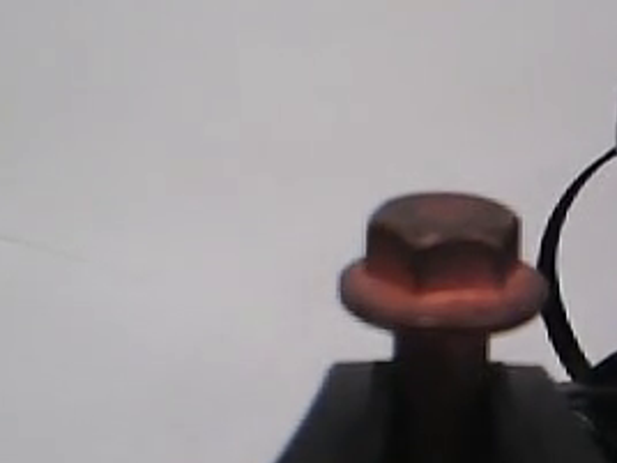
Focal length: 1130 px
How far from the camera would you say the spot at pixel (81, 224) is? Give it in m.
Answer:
Roughly 0.780 m.
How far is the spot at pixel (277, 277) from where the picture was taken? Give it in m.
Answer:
Roughly 0.754 m.
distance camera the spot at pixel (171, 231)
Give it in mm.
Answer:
Roughly 763 mm.
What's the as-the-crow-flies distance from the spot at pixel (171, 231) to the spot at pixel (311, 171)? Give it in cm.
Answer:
Roughly 10.8 cm.
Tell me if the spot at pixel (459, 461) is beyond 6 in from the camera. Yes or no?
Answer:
No.
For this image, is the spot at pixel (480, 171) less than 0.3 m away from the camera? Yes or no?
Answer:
No.
